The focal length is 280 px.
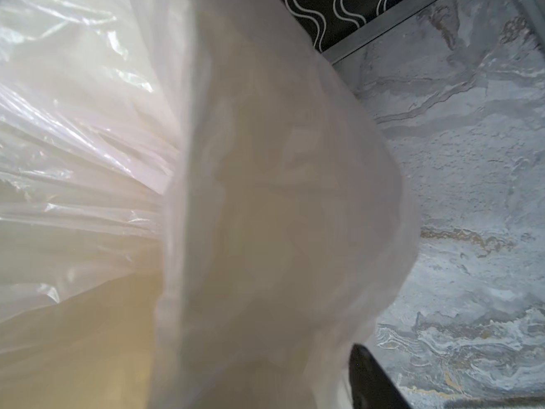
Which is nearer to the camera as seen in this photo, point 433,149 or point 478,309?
point 478,309

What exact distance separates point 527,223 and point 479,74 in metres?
0.133

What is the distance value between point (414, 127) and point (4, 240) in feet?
1.058

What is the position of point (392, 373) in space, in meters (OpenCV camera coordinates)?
(0.117, 0.153, 0.266)

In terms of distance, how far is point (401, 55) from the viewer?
0.289 m

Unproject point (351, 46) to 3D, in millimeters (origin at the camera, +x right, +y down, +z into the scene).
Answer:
(93, -172, 323)

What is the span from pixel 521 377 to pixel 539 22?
288mm

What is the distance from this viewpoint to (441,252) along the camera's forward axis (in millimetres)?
255

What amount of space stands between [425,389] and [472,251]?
12.6cm

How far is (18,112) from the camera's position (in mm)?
125

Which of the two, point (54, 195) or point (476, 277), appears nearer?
point (54, 195)

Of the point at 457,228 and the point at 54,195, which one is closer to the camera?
the point at 54,195

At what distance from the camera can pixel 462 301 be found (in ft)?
0.799

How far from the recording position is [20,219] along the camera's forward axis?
15.0cm

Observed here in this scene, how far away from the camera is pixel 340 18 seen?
0.316 meters

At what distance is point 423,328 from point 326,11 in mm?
322

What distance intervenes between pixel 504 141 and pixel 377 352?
0.714 ft

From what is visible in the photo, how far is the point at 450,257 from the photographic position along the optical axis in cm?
25.1

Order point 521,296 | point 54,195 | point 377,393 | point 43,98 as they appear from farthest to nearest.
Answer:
point 521,296 → point 54,195 → point 43,98 → point 377,393

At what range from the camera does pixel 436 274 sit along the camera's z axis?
0.838ft

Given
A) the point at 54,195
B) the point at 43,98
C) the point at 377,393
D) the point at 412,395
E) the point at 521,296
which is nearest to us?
the point at 377,393

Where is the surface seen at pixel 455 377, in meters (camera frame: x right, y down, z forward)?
(0.162, 0.144, 0.241)

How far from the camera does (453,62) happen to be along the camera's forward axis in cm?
26.4
